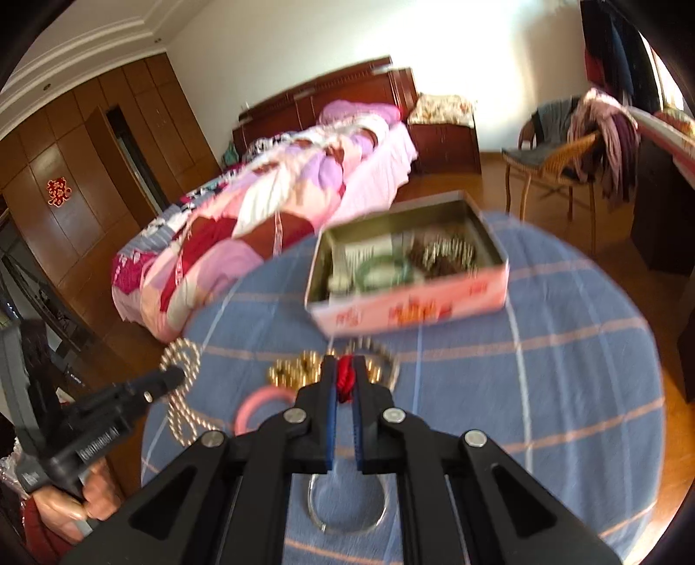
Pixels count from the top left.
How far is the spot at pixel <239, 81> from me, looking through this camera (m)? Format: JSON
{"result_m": 2.100}
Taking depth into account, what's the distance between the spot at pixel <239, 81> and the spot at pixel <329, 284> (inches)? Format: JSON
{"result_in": 125.2}
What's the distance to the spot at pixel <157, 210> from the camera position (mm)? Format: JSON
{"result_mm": 2382}
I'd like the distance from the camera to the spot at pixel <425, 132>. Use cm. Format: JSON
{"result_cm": 165.5}
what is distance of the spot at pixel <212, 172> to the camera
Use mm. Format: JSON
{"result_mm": 3050}
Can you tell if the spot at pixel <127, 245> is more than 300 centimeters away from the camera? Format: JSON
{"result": false}
